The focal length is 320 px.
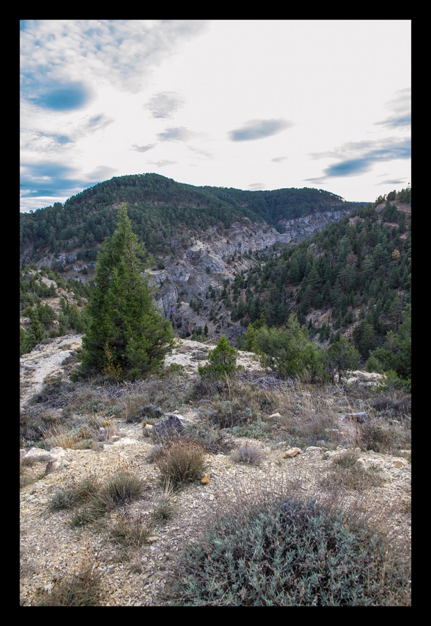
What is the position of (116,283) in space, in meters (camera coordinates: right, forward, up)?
(-3.24, 10.41, 0.97)

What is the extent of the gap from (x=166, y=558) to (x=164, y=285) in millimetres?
77829

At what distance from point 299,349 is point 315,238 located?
2166 inches

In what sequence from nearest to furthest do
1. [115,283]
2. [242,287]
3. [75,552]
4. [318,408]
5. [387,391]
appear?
[75,552] → [318,408] → [387,391] → [115,283] → [242,287]

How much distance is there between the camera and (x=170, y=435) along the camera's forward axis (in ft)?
15.8

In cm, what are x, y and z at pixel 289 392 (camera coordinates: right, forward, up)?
(170, 732, -182)

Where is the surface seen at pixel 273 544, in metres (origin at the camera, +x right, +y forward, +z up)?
(0.39, 2.15, -1.56)

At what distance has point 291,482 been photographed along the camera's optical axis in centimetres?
294

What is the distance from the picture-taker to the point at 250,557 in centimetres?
214

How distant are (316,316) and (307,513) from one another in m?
46.1

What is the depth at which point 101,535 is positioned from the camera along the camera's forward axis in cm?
280

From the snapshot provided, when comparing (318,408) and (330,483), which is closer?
(330,483)

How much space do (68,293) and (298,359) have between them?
3038 cm

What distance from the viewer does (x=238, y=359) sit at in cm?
1459

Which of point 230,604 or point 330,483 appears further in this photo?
point 330,483

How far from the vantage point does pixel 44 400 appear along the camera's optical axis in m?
10.1

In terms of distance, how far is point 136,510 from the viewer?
10.2 ft

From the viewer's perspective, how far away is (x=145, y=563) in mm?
2459

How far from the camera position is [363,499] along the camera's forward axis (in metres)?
2.96

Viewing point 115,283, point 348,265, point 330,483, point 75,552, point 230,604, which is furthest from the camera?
point 348,265

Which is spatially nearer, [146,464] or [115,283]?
[146,464]

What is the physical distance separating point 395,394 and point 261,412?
125 inches

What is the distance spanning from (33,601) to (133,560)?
0.67 meters
